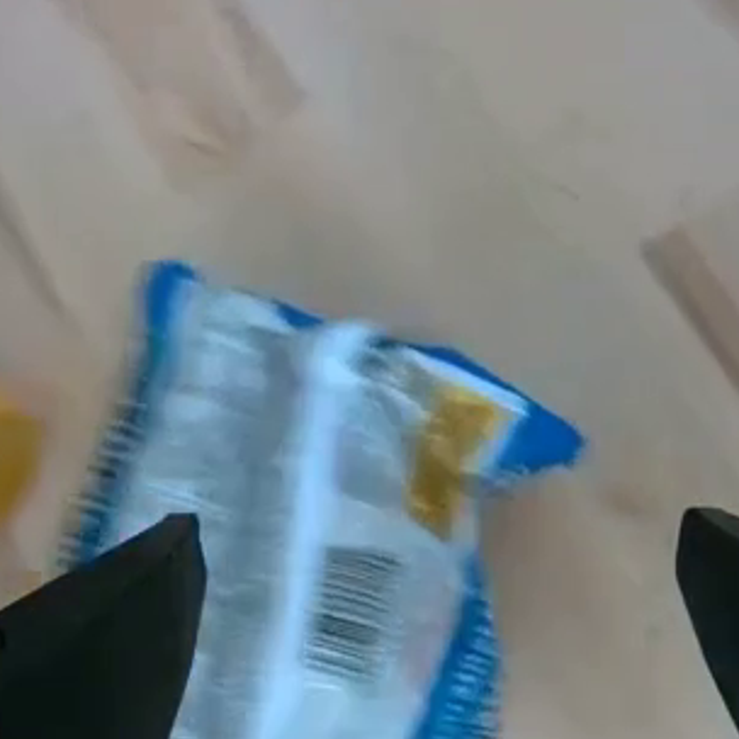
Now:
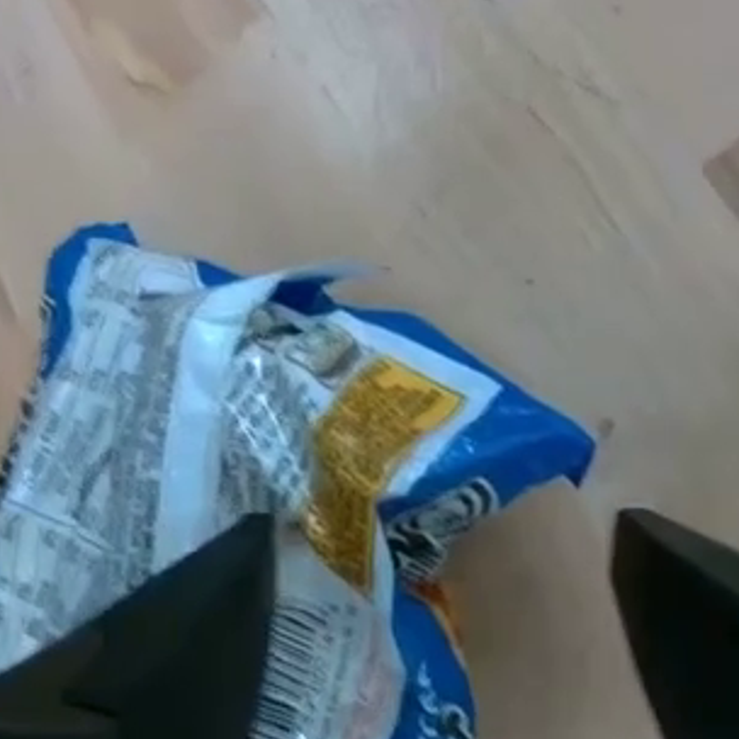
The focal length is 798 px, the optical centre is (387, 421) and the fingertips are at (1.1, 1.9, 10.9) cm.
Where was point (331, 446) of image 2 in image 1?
[431, 443]
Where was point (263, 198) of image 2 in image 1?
[307, 246]
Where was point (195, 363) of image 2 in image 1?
[322, 388]
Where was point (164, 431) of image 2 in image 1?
[302, 435]
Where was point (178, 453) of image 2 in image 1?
[307, 449]
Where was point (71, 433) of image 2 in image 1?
[195, 434]
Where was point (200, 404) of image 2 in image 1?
[329, 416]
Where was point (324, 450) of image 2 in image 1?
[425, 446]
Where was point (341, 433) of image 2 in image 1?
[437, 435]
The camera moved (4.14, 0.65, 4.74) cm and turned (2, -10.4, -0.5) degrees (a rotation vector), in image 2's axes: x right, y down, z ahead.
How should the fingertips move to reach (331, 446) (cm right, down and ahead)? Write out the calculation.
In image 1: (431, 443)
Lens distortion: small
Corrected for the turn = (431, 443) rotated by (-2, 10.4, 0.5) degrees = (579, 473)
Parallax in x = 579 - 331 = 248 px
Pixels from centre = 579 - 387 = 192 px
Depth = (focal length · move right - pixels from centre · move ahead) / parallax = (798 · 4.14 - 192 · 4.74) / 248 = (3303.72 - 910.08) / 248 = 2393.64 / 248 = 9.7 cm
Right of the camera = (x - centre x) · depth / focal length = (331 - 387) · 9.7 / 798 = -0.7 cm
Down from the camera = (y - centre y) · depth / focal length = (446 - 421) · 9.7 / 798 = 0.3 cm
Offset = (right, down, depth) - fingertips = (-0.7, 0.3, 9.7) - (1.1, 1.9, 10.9) = (-1.8, -1.6, -1.2) cm
Is that point where the fingertips would close? no
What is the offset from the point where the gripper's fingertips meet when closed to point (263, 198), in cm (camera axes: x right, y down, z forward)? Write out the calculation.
In image 1: (307, 246)
Lens distortion: small
Corrected for the turn = (307, 246) rotated by (-2, 10.4, 0.5) degrees = (454, 275)
Parallax in x = 454 - 263 = 191 px
Pixels from centre = 454 - 387 = 67 px
Depth = (focal length · move right - pixels from centre · move ahead) / parallax = (798 · 4.14 - 67 · 4.74) / 191 = (3303.72 - 317.58) / 191 = 2986.14 / 191 = 15.6 cm
Right of the camera = (x - centre x) · depth / focal length = (263 - 387) · 15.6 / 798 = -2.4 cm
Down from the camera = (y - centre y) · depth / focal length = (198 - 421) · 15.6 / 798 = -4.4 cm
Offset = (right, down, depth) - fingertips = (-2.4, -4.4, 15.6) - (1.1, 1.9, 10.9) = (-3.5, -6.3, 4.7) cm
Is that point where the fingertips would close? no
